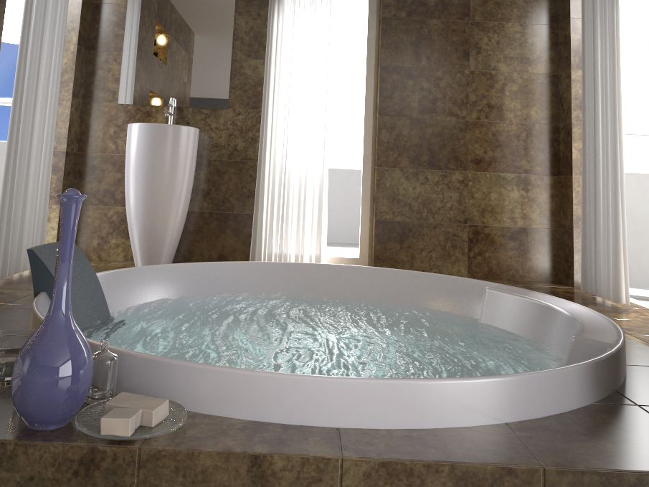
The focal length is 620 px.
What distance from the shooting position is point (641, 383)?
1.66 metres

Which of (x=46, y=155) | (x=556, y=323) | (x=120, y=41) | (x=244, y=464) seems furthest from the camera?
(x=120, y=41)

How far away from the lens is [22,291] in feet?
10.0

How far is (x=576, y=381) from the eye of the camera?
4.73ft

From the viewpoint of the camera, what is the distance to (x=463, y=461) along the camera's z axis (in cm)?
115

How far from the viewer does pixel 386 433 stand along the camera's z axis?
1.25 m

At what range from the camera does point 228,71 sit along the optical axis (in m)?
4.19

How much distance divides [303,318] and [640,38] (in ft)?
9.96

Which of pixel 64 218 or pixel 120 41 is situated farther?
pixel 120 41

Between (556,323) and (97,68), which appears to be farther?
(97,68)

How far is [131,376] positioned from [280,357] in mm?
593

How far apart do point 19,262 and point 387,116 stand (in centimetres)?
244

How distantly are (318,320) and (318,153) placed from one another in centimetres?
209

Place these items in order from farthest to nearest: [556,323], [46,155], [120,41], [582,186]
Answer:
[120,41] > [582,186] > [46,155] > [556,323]

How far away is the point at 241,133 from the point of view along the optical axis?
13.9 feet

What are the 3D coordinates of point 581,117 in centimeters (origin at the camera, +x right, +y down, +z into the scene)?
(172, -83, 410)

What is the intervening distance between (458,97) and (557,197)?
0.96m

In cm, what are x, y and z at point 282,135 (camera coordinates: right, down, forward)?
(-29, -72, 420)

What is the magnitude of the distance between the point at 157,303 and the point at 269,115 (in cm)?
206

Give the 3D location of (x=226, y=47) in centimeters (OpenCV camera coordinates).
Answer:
(-69, -135, 417)

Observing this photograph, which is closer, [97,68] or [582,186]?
[582,186]

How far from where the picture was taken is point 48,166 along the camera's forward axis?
12.0ft

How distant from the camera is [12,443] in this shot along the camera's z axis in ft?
3.67
